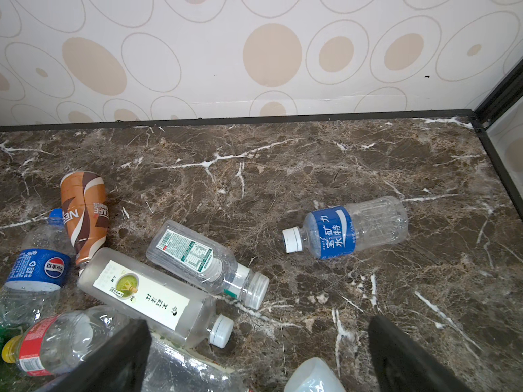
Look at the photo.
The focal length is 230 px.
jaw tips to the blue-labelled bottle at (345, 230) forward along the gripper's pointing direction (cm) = 18
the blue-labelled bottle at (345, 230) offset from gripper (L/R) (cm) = right 11
